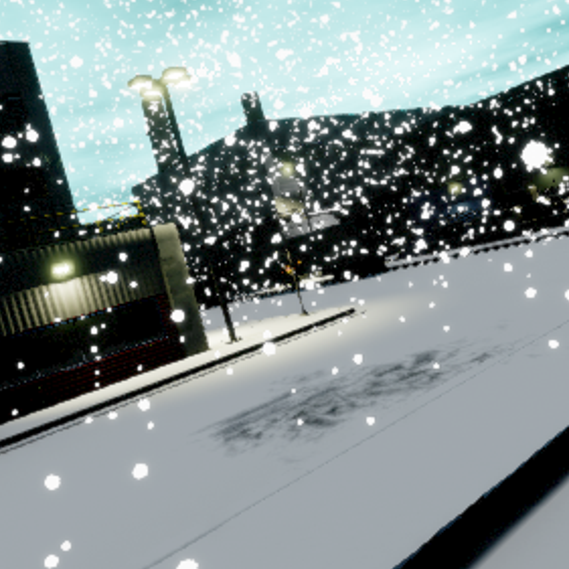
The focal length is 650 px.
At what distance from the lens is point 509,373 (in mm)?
9701

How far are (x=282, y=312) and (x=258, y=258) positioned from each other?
17.3 m

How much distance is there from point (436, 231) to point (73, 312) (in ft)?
97.7

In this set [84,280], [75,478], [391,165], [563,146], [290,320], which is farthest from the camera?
[391,165]

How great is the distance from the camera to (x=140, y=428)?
1476 cm

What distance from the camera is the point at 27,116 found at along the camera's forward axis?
29678 millimetres

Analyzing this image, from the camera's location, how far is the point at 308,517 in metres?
6.59

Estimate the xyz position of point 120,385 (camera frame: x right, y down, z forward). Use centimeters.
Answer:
(-510, 320, 2088)

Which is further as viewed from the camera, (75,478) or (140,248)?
(140,248)

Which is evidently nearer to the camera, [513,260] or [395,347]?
[395,347]

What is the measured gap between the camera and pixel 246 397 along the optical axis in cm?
1485

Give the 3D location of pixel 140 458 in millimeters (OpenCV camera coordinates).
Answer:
(-2573, 3170, 12022)

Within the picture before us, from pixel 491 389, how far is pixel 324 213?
5207 centimetres

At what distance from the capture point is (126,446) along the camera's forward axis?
13.3 meters

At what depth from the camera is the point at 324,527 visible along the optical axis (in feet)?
20.4

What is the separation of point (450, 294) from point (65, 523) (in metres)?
16.6

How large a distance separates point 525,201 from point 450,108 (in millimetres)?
41494

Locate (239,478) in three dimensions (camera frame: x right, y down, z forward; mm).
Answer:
(-600, 2754, 9258)

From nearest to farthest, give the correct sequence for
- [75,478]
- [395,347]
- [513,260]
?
[75,478], [395,347], [513,260]

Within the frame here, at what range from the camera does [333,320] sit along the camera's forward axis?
2411 centimetres

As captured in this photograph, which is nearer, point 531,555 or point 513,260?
point 531,555

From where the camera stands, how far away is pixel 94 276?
22.4 metres

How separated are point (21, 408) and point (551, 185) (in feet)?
112
